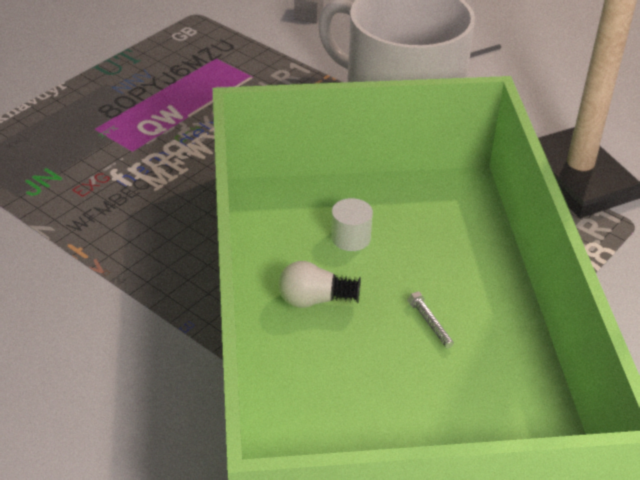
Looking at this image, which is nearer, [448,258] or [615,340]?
[615,340]

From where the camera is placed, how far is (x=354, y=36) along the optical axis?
0.722 meters

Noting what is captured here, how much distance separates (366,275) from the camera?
0.640 meters

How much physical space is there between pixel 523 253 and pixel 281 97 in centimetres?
18.8

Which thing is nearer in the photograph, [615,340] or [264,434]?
[615,340]

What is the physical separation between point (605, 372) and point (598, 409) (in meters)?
0.025

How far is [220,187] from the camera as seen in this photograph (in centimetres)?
58.8

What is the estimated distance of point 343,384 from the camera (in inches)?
22.60

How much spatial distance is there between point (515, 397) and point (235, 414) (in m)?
0.181

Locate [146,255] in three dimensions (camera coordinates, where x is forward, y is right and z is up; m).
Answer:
(0.654, -0.112, -0.010)

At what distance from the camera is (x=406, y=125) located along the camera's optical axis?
0.692m

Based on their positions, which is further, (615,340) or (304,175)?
(304,175)

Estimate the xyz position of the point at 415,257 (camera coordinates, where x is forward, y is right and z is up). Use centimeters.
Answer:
(65.3, 6.2, -1.1)

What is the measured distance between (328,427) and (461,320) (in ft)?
0.376

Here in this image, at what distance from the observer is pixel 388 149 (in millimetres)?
705

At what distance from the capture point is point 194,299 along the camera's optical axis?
0.625 m

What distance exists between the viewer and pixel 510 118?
66.4 cm
